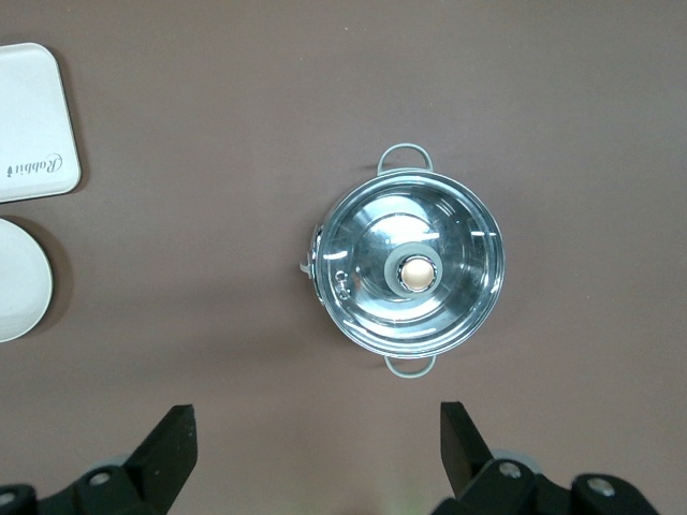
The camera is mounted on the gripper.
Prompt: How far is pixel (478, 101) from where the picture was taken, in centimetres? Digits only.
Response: 63.3

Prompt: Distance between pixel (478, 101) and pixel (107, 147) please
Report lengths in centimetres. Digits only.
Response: 57.3

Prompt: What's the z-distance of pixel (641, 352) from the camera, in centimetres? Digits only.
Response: 68.1

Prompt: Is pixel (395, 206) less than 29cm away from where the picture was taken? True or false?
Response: False

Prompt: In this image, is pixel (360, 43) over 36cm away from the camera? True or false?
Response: True

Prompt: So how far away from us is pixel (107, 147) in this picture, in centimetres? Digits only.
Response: 63.4

